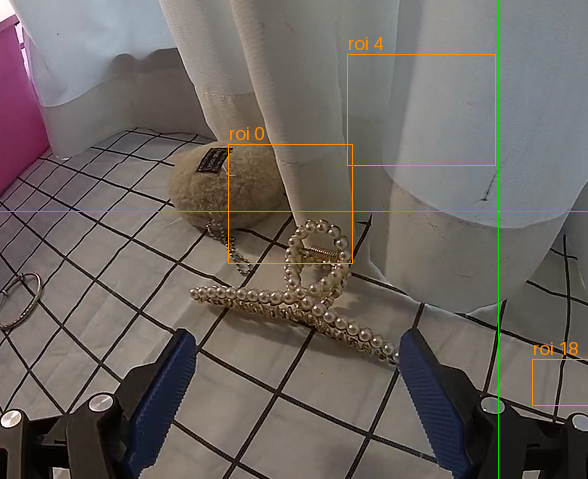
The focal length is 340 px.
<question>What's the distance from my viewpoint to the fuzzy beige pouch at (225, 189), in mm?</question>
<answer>Somewhere near 187 millimeters.</answer>
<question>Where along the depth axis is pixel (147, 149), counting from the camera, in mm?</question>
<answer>294 millimeters or so.</answer>
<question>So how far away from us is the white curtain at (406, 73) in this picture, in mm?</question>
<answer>About 100 millimeters from the camera.</answer>
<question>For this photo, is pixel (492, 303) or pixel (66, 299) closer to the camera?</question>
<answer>Going with pixel (492, 303).</answer>
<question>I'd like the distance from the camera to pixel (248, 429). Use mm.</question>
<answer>Somewhere near 134 millimeters.</answer>
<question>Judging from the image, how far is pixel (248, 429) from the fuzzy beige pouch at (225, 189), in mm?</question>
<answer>The distance is about 126 millimeters.</answer>
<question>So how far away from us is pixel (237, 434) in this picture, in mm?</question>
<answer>I'd say 132 millimeters.</answer>
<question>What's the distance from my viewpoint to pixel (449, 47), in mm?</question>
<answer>Close to 77 millimeters.</answer>
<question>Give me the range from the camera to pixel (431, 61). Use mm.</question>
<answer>85 millimeters from the camera.</answer>
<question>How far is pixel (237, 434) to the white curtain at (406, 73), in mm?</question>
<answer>Best guess: 160 millimeters.</answer>
